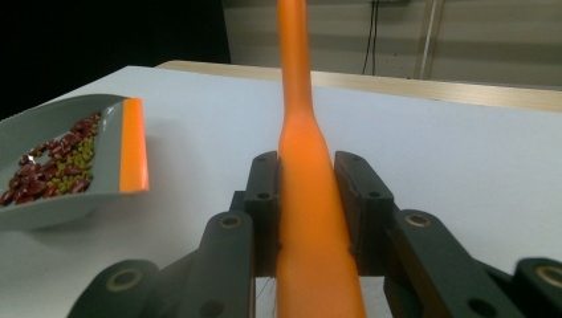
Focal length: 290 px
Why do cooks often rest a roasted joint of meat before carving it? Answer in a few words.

so it keeps more of its juices

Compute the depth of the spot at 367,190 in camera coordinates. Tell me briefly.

Roughly 8.0 cm from the viewpoint.

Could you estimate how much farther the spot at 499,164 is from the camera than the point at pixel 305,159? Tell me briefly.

11.5 cm behind.

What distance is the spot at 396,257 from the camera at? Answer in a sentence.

I'd say 7.1 cm.

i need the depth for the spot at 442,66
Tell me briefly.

Maybe 126.5 cm.

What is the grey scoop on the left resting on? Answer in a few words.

a white tabletop

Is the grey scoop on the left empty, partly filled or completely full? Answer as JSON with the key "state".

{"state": "partly filled"}

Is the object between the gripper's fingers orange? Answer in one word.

Yes

